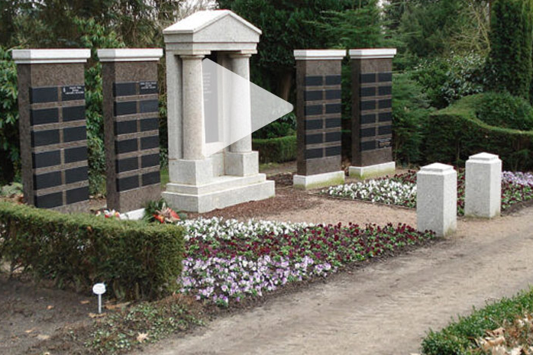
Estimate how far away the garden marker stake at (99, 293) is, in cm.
581.2
